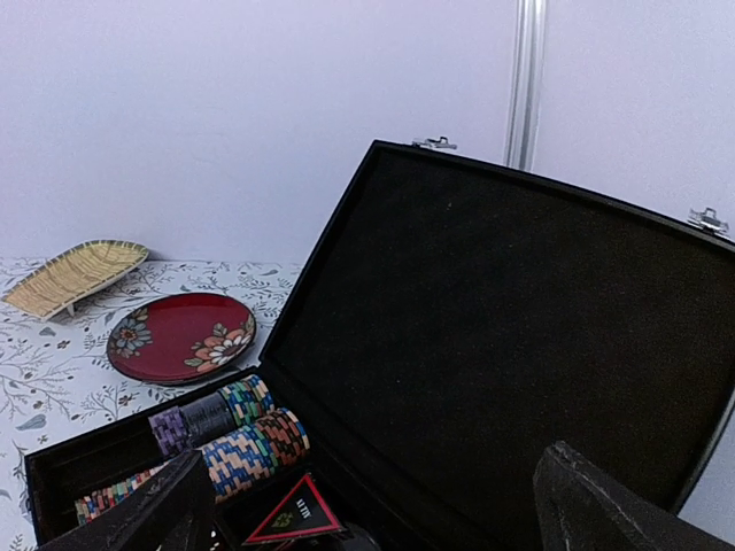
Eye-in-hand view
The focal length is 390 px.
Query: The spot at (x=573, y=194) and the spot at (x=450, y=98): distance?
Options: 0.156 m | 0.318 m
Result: 0.318 m
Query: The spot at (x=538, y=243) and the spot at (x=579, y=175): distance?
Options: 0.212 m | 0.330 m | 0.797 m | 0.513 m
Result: 0.212 m
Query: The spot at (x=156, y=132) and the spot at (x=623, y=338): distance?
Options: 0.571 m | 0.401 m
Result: 0.571 m
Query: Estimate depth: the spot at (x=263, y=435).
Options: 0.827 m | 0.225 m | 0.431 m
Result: 0.225 m
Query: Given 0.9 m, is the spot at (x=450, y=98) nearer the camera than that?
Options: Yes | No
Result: Yes
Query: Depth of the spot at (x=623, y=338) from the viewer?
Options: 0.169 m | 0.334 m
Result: 0.169 m
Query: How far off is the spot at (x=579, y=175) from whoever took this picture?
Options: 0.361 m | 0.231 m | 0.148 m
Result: 0.361 m
